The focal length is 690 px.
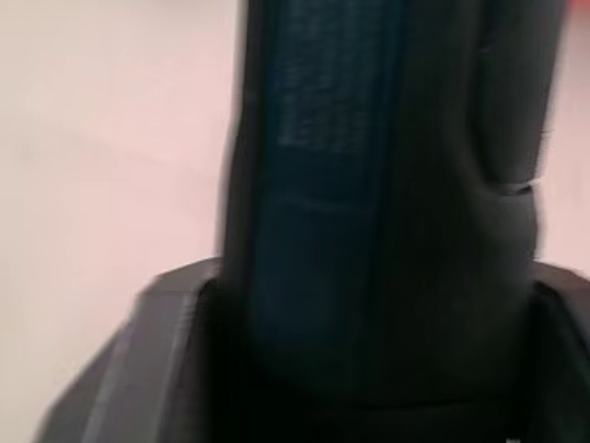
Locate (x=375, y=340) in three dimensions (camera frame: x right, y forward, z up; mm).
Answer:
(8, 69, -12)

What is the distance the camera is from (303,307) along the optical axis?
0.070m

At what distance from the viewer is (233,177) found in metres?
0.072

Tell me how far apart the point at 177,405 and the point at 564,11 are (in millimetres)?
54

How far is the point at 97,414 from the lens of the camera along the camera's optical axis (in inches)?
2.45

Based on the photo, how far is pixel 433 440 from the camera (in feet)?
0.244

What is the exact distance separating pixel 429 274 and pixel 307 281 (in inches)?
0.48

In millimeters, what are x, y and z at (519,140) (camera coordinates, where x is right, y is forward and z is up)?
(22, 68, 8)

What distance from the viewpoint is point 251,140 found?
0.227 feet

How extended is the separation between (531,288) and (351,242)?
0.078 feet

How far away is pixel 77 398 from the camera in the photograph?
6.5 centimetres

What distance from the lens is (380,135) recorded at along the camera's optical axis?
0.063m

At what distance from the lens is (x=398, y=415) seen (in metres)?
0.073

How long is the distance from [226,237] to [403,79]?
0.026m

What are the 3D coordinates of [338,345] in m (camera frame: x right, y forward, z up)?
(0.004, 0.070, -0.013)

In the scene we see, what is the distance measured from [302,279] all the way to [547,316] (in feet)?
0.093

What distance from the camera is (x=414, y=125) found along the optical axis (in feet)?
0.207
